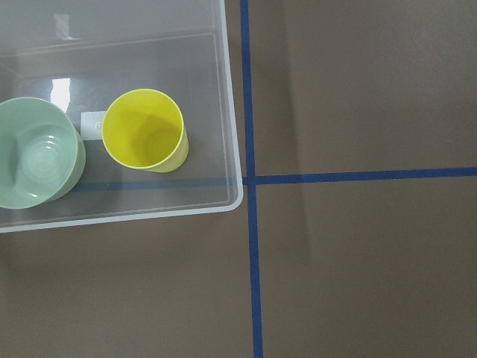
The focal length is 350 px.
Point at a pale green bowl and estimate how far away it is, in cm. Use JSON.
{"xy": [33, 161], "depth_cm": 40.3}
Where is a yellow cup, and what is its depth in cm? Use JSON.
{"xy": [145, 132], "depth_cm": 39.4}
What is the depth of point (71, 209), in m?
0.40
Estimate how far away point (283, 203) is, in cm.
39.0
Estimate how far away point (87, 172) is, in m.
0.40
